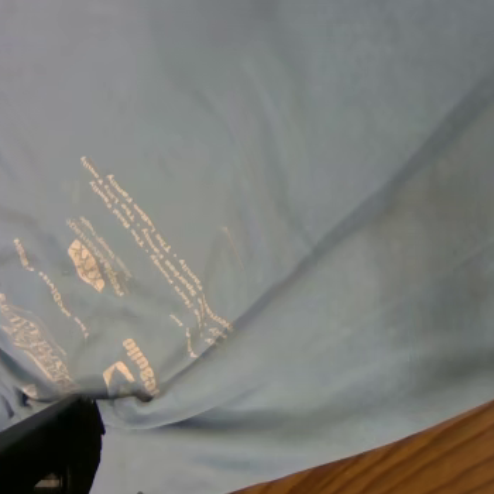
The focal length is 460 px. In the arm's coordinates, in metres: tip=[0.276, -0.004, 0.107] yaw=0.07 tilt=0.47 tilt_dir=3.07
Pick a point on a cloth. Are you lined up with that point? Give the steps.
Cloth: at (291, 219)
Going straight down, the gripper lands at: (438, 247)
Gap right in the image ≈ -0.072 m
Gap up in the image ≈ 0.002 m
Image right, in the arm's axes = (cos(yaw), sin(yaw)) = (cos(0.07), sin(0.07)) = (0.998, 0.070)
Image up, in the arm's axes = (-sin(yaw), cos(yaw)) = (-0.070, 0.998)
Move = gap right × image right + gap up × image up = -0.072 × (0.998, 0.070) + 0.002 × (-0.070, 0.998) = (-0.072, -0.003) m
New position = tip + move = (0.276, -0.004) + (-0.072, -0.003) = (0.204, -0.007) m
Distance to move = √((-0.072)² + (-0.003)²) = 0.072 m
Lined up (within 0.02 m)? 0.072 ≥ 0.02, so no
